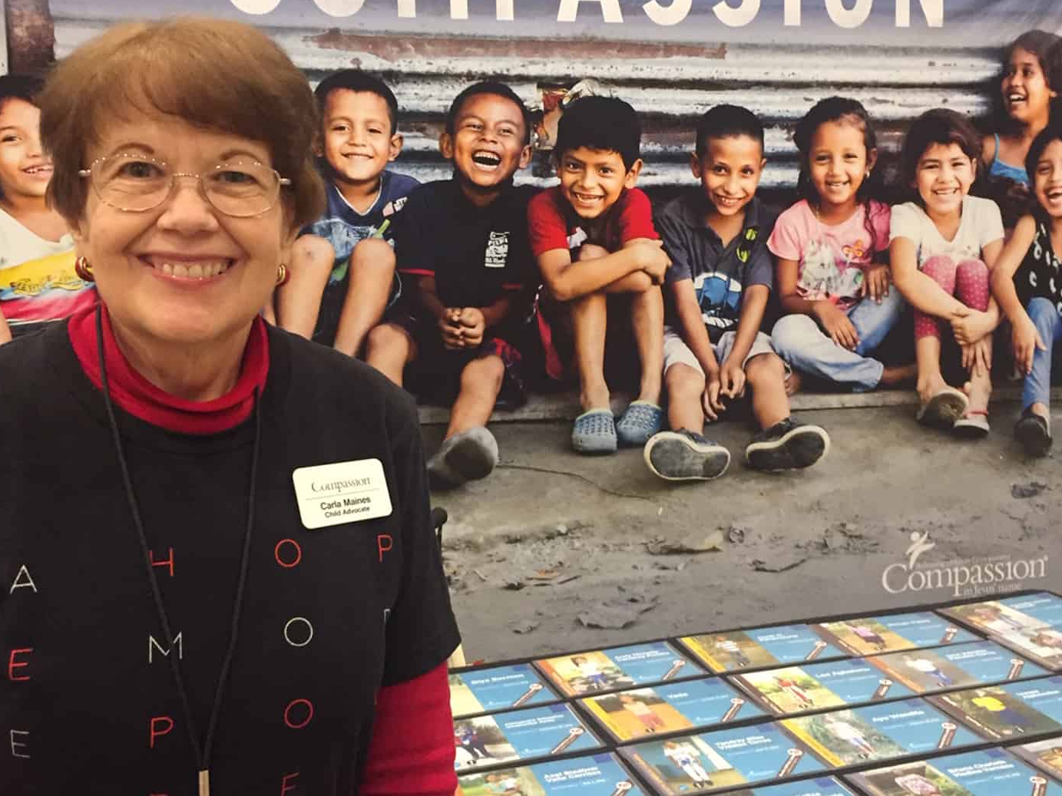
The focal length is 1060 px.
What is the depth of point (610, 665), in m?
2.36
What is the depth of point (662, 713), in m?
2.15
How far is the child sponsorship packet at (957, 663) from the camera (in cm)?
235.5
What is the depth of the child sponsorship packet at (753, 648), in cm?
246.7
